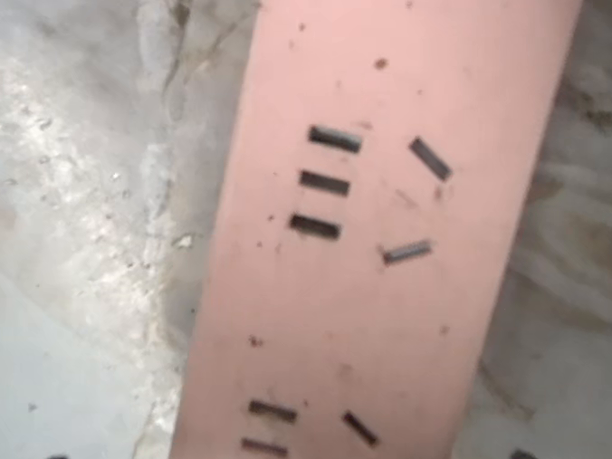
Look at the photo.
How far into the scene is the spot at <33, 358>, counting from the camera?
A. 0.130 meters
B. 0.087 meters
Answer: A
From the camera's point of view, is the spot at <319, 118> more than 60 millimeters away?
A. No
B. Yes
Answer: B
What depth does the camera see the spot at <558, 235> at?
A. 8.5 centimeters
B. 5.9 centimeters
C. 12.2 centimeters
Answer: C
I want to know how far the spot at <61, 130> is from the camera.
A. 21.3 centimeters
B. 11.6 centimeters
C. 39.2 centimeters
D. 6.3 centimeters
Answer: B
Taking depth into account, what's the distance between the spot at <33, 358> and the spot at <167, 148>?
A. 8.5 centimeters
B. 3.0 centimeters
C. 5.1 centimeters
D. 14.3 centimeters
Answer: C
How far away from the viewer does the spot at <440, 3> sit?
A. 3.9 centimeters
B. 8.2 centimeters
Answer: B
